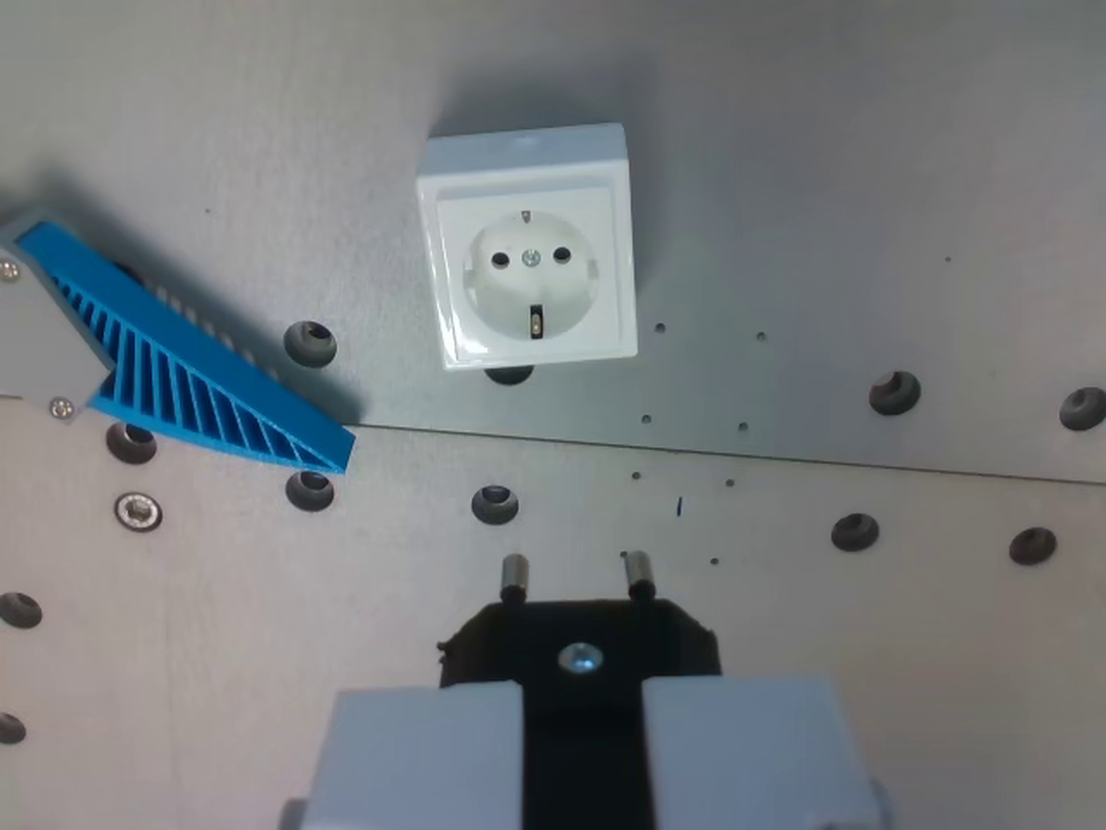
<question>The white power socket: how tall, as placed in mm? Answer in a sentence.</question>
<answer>I'd say 52 millimeters.</answer>
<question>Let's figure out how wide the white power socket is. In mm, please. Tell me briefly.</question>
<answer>58 millimeters</answer>
